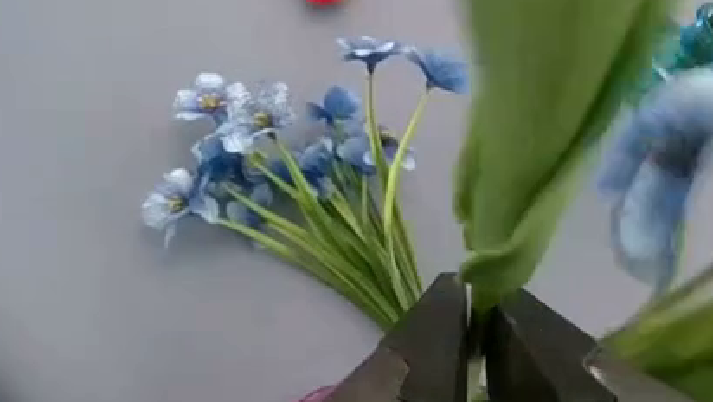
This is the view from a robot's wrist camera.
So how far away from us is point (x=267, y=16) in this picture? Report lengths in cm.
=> 37.4 centimeters
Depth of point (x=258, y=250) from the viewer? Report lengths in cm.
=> 29.4 centimeters
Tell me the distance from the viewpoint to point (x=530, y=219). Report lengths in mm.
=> 90 millimeters
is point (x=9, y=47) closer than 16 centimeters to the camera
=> no
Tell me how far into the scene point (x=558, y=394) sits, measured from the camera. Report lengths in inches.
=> 2.4 inches
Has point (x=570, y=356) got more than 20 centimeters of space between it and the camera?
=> no
